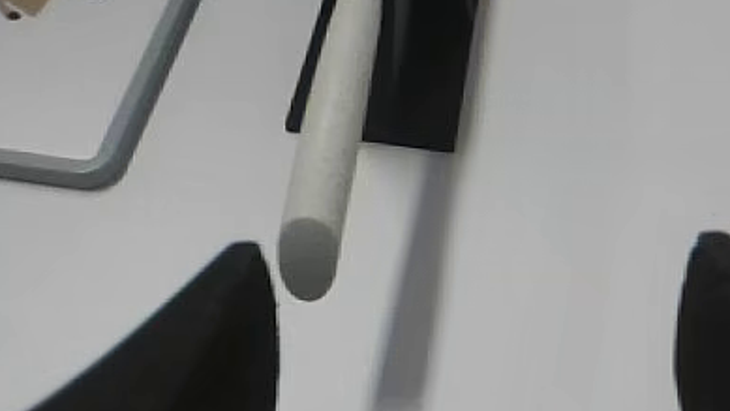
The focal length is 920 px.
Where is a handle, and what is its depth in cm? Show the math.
Location: (338, 130)
Opposite edges: (306, 107), (365, 119)
Size in pixels = sqrt((365 - 306)^2 + (119 - 107)^2) = 60 px
Actual size: about 1.9 cm
Distance from the camera = focal length * actual size / size in pixels = 920 * 1.9 / 60 = 29.1 cm
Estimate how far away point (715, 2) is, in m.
0.497
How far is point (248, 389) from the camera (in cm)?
10.6
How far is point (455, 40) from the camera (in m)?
0.457
